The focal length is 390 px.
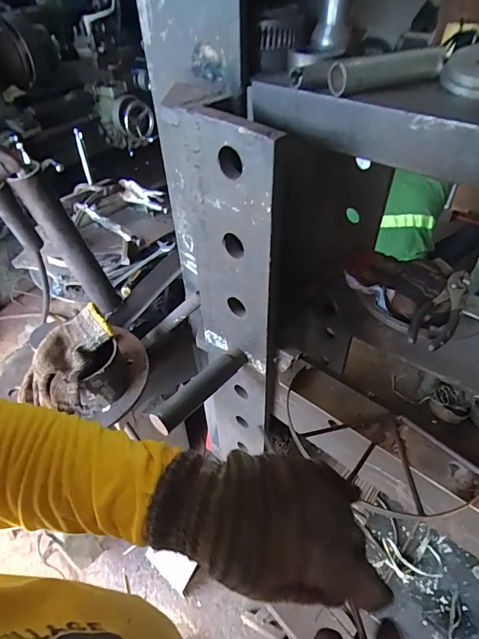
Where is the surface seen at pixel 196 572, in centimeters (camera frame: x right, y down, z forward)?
(-12.3, 72.1, 108.4)

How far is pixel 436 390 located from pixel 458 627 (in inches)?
34.39

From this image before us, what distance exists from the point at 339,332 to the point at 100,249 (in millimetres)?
595

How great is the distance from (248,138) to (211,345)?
1.124 ft

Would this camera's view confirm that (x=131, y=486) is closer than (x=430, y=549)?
Yes

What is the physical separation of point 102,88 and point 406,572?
7.383 ft

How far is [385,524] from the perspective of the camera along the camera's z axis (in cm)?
88.1

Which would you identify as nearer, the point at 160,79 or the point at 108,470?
the point at 108,470

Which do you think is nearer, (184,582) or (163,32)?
(163,32)

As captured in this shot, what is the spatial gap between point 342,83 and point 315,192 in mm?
316

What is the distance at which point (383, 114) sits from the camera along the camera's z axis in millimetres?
359

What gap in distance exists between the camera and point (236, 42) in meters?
0.401

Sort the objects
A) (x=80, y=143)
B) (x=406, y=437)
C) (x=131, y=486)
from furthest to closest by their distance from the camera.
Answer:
(x=80, y=143) → (x=406, y=437) → (x=131, y=486)

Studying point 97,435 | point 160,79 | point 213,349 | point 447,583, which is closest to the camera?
point 97,435

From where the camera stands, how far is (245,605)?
1.089 metres

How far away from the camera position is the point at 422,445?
421 mm

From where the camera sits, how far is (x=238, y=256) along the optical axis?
18.52 inches

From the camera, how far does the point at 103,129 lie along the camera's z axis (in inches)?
85.42

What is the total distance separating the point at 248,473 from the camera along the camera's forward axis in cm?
28.2

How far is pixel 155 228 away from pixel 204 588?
1.065m

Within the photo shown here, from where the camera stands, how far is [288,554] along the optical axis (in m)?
0.246

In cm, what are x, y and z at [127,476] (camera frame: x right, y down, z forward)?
(-8.0, 11.3, 27.8)

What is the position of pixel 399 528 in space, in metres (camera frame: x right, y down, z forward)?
(0.368, 0.484, 0.871)
